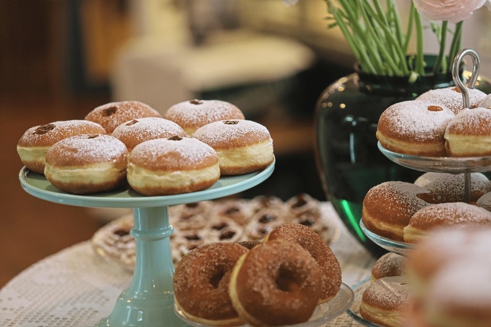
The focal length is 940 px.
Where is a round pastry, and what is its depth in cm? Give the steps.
Pixel: (172, 166)
Endpoints: (127, 170), (217, 163)
Span in pixels = √((217 − 127)² + (170 − 163)²) = 90 px
Physical span ≈ 8.7 cm
Depth = focal length × physical span / span in pixels = 940 × 8.7 / 90 = 90.9 cm
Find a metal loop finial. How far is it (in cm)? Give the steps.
Pixel: (472, 76)
Endpoints: (464, 107), (467, 49)
Span in pixels = √((467 − 464)² + (107 − 49)²) = 58 px
Physical span ≈ 5.7 cm
Depth = focal length × physical span / span in pixels = 940 × 5.7 / 58 = 92.4 cm
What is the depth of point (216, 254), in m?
0.874
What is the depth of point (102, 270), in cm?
124.5
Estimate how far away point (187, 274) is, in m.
0.869
